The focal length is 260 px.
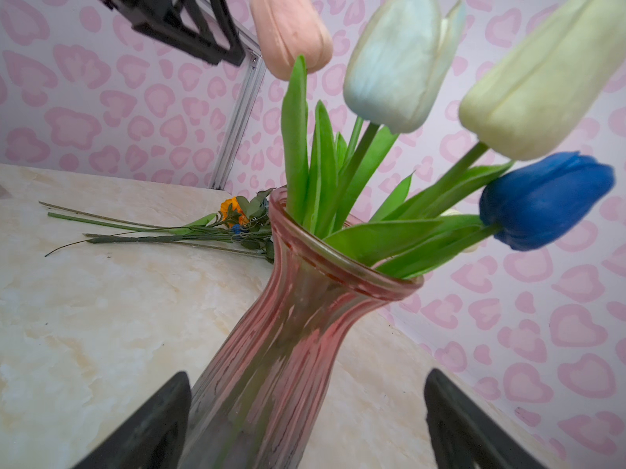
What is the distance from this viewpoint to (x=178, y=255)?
0.427m

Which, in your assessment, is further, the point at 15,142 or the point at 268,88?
the point at 268,88

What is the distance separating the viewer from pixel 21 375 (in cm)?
20.2

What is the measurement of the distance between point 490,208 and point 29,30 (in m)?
0.706

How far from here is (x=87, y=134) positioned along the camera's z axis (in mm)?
551

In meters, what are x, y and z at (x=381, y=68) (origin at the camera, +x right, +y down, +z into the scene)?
(0.024, -0.054, 0.093)

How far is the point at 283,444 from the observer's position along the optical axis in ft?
0.543

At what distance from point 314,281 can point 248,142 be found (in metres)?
0.778

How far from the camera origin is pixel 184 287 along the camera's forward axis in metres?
0.371

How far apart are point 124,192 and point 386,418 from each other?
23.29 inches

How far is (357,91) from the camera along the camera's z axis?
9.8 centimetres

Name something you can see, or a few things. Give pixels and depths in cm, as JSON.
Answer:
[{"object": "vase", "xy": [310, 284], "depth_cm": 12.8}]

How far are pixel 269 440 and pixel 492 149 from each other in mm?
184

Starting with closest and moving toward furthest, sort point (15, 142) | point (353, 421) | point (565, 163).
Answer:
point (565, 163) < point (353, 421) < point (15, 142)

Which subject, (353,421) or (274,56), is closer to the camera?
(274,56)

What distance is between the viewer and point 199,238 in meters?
0.490

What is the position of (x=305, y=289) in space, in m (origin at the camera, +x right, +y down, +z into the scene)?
(-0.004, 0.026, 0.133)

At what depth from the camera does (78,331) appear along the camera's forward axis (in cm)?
25.1
